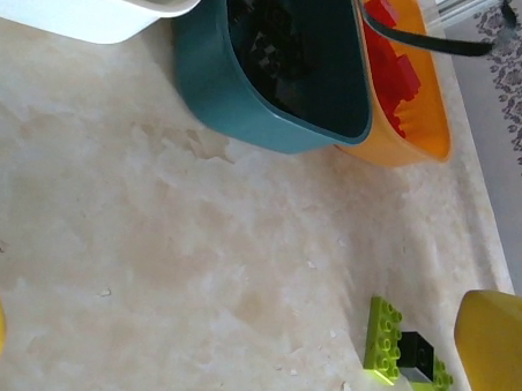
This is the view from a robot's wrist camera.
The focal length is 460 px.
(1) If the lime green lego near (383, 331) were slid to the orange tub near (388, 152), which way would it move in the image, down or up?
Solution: up
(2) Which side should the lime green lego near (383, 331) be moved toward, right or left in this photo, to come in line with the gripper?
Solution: left
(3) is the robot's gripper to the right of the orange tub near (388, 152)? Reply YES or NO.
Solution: NO
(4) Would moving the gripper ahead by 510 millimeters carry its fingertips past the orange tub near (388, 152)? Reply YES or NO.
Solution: YES
